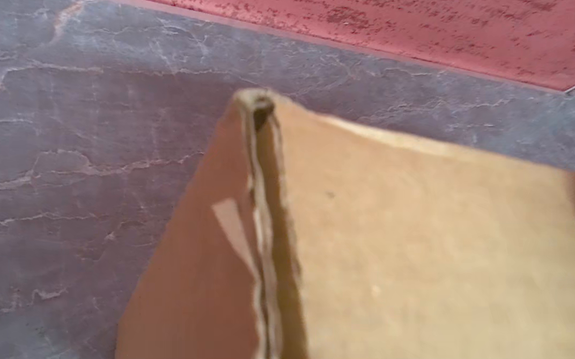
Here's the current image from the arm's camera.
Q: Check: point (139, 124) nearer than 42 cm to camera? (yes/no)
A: yes
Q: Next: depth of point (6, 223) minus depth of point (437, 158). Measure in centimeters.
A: 7.7 cm
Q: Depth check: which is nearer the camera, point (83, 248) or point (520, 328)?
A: point (520, 328)
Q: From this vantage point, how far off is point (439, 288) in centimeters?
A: 6.7 cm
